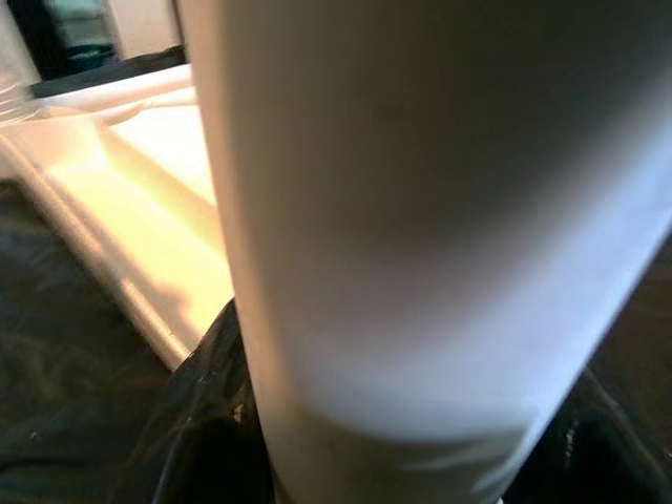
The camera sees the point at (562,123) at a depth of 4 centimeters.
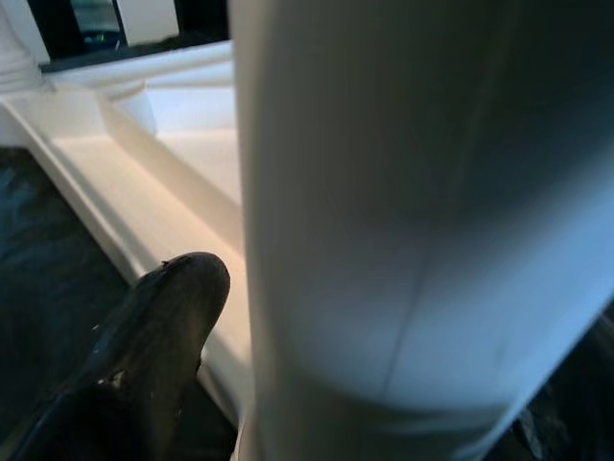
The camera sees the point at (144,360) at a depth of 6 centimeters.
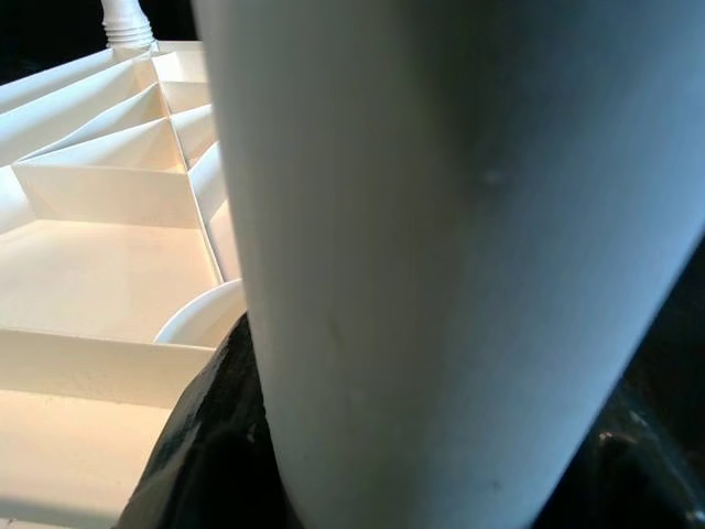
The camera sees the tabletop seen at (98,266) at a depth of 17 centimeters.
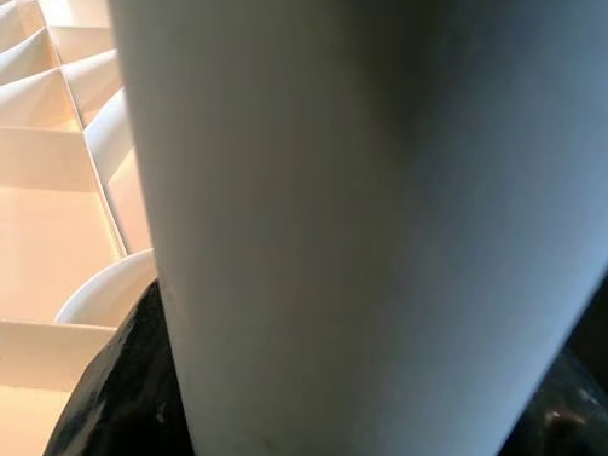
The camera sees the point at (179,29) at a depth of 4 centimeters.
